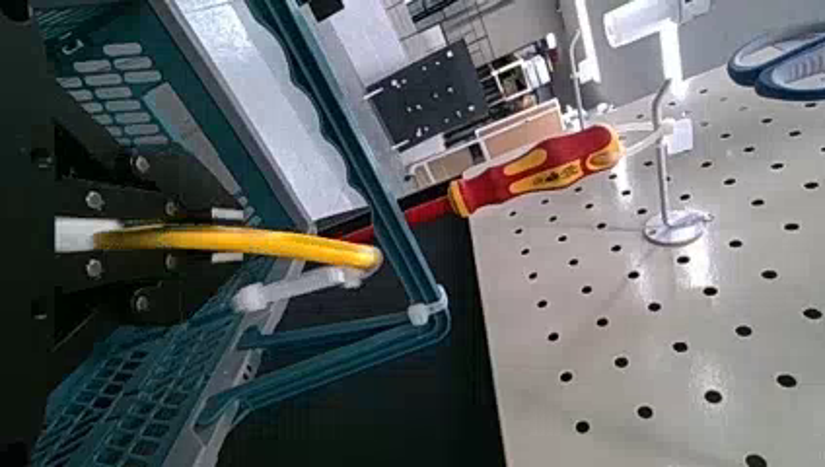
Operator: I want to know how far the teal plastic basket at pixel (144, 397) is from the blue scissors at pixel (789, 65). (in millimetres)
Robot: Approximately 373 millimeters
